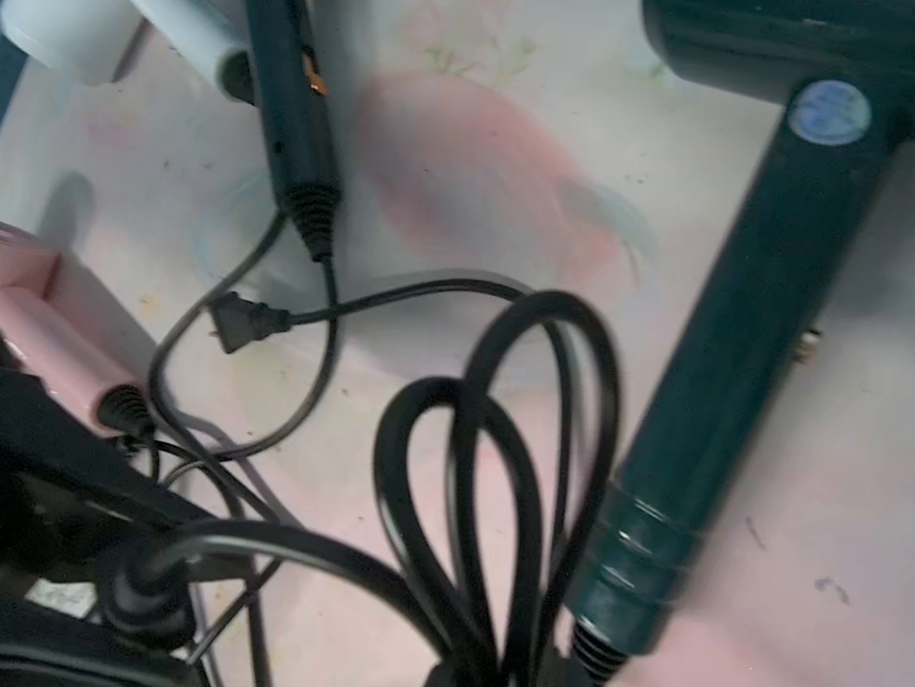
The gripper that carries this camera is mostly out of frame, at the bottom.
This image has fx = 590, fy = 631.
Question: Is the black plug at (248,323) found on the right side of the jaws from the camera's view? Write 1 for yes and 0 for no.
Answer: 0

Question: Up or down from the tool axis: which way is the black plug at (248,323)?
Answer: down

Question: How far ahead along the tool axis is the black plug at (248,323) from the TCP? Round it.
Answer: 20 cm

